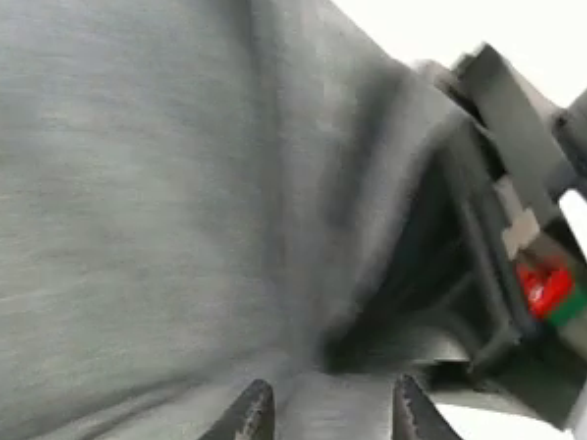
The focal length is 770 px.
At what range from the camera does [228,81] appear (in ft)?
0.824

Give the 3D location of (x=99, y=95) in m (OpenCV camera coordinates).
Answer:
(-0.056, -0.035, 0.229)

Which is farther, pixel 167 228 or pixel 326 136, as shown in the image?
pixel 326 136

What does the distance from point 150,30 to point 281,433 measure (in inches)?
5.04

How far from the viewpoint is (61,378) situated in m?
0.204

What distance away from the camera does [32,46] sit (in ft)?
0.730

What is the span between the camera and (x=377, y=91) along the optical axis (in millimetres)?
274

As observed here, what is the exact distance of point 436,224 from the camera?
198 millimetres

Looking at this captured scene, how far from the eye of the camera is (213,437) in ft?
0.371

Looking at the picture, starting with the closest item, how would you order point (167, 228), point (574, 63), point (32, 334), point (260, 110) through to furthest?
point (32, 334) → point (167, 228) → point (260, 110) → point (574, 63)

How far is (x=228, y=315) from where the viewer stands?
231 mm

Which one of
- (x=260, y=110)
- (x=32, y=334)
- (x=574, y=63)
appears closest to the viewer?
(x=32, y=334)

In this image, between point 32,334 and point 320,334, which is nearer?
point 32,334

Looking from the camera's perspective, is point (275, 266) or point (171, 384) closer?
point (171, 384)

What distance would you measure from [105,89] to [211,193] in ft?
0.139

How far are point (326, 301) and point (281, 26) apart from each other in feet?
0.304

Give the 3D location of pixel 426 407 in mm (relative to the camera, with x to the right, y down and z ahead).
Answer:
(23, 32, 127)

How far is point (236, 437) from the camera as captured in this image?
0.367 feet

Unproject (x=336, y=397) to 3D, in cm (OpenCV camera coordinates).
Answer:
(1.4, 5.6, 23.7)

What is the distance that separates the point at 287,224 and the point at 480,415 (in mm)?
99

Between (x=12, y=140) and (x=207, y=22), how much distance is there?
0.074 meters

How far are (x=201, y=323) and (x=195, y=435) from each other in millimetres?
32

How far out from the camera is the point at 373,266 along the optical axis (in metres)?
0.234
